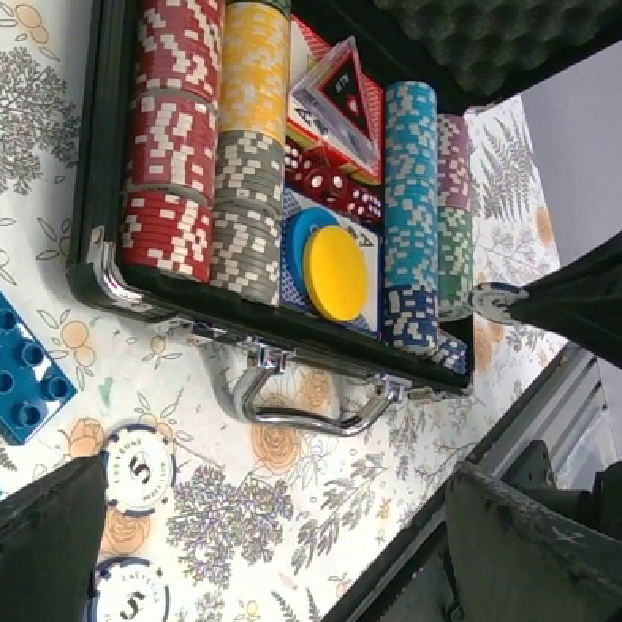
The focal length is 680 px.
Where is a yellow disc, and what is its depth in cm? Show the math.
Position in the image: (334, 260)
Edge pixels: (337, 227), (337, 322)
Size in the image = 322 - 227 = 95 px
Real size ~ 5.1 cm
Distance from the camera = focal length * real size / size in the image = 680 * 5.1 / 95 = 36.5 cm
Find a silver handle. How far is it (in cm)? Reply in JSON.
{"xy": [265, 356], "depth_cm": 32.0}
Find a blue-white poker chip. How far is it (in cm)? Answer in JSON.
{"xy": [125, 621], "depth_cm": 28.0}
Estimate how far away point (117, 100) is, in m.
0.267
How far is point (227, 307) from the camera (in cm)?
29.7
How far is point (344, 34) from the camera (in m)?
0.389
